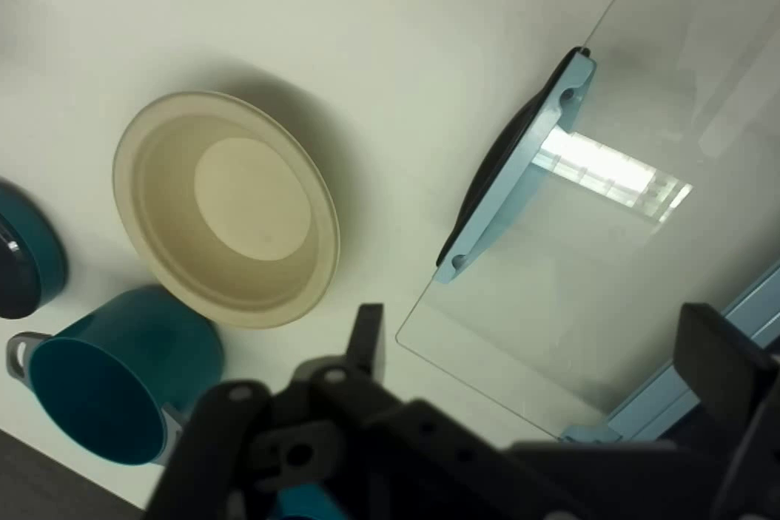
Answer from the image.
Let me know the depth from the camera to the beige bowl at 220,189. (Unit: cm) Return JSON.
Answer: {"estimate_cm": 37.5}
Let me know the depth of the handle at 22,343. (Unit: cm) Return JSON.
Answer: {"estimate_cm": 39.3}
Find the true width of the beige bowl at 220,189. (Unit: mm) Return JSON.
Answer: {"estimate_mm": 156}
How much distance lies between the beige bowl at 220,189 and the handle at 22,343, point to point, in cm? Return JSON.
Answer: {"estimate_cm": 18.6}
